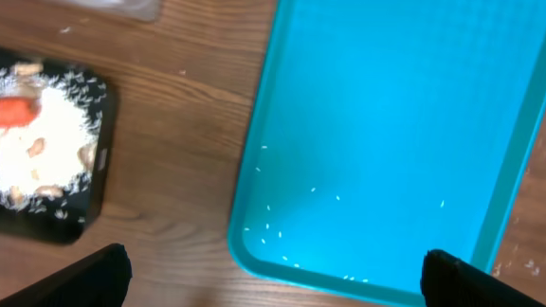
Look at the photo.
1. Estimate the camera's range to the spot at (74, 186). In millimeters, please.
346 millimeters
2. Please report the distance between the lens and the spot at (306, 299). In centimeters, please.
37.1 centimeters
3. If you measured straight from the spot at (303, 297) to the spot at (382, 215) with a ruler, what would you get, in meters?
0.137 meters
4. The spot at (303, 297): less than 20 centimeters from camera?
no
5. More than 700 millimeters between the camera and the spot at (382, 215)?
no
